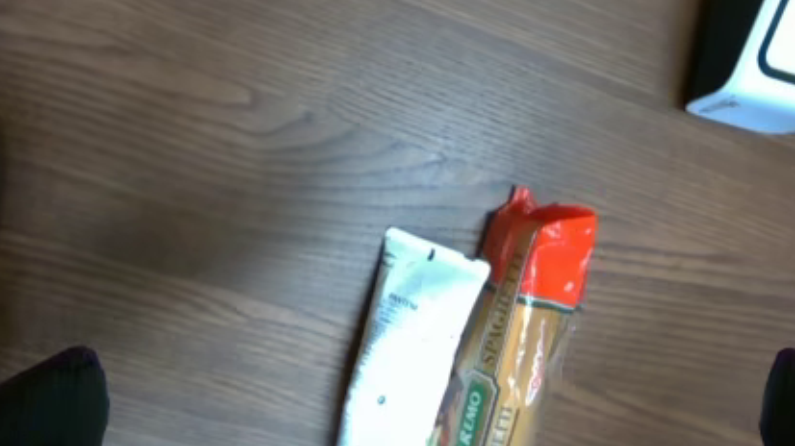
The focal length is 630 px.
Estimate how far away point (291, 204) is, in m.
0.397
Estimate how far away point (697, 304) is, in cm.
46.3
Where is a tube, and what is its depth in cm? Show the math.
Position in the image: (428, 283)
Edges: (357, 366), (445, 387)
Span in pixels = √((445 − 357)² + (387 − 366)²) = 90 px
Actual span ≈ 5.6 cm
Distance from the camera = focal length × actual span / span in pixels = 630 × 5.6 / 90 = 39.2 cm
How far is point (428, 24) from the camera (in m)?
0.417
